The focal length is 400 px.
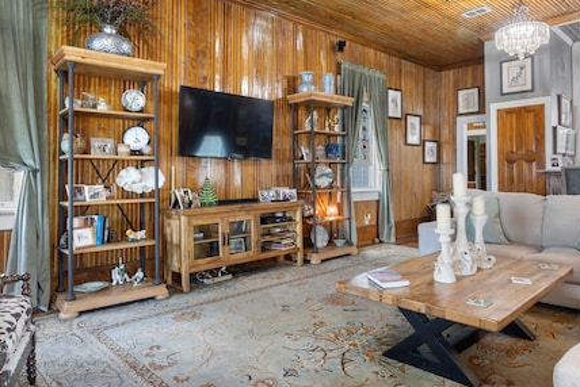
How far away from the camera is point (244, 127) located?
453cm

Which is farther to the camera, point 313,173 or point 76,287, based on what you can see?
point 313,173

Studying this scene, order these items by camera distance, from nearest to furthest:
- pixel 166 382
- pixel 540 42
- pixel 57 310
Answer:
1. pixel 166 382
2. pixel 57 310
3. pixel 540 42

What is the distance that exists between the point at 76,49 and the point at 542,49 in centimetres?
579

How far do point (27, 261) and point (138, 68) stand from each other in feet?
5.83

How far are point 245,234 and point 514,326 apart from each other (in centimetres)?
257

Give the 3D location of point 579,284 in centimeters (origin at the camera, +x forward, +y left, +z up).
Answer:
(293, -210, -66)

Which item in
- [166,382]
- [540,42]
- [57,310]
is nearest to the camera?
[166,382]

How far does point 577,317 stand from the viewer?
293cm

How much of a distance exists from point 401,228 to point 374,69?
2.70 metres

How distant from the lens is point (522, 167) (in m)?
5.77

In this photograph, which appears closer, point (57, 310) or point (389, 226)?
point (57, 310)

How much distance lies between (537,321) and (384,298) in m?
1.54

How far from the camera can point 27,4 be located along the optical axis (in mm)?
3191

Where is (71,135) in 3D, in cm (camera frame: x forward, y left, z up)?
(305, 166, 44)

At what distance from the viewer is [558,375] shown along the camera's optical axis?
1043 millimetres

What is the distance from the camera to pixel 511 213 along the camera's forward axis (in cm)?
371

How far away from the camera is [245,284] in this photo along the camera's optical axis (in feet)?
13.0

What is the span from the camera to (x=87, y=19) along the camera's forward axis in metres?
3.48

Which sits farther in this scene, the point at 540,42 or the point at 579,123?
the point at 579,123

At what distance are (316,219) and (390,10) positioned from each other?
281 cm

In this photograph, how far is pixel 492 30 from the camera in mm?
5722

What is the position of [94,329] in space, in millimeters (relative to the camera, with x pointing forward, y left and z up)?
(2860, 1372, -951)
